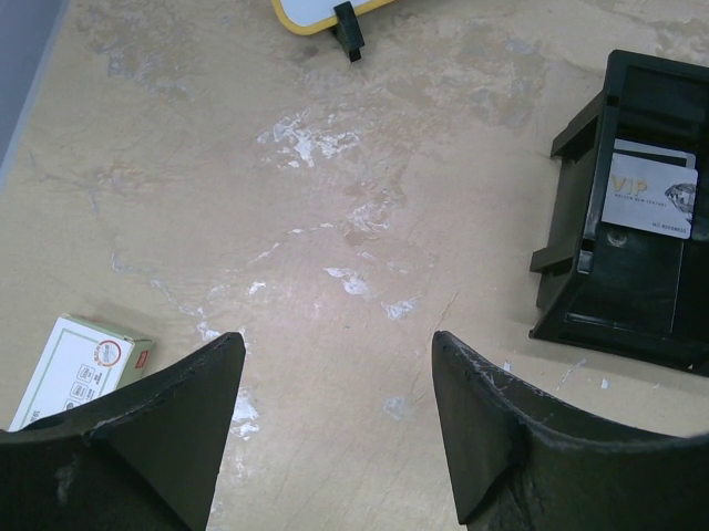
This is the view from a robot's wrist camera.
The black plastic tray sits 312 millimeters from the camera.
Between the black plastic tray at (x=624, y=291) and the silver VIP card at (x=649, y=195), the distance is 74 millimeters.
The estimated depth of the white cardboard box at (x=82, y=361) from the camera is 281 millimeters.
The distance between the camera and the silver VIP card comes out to 315 millimeters.
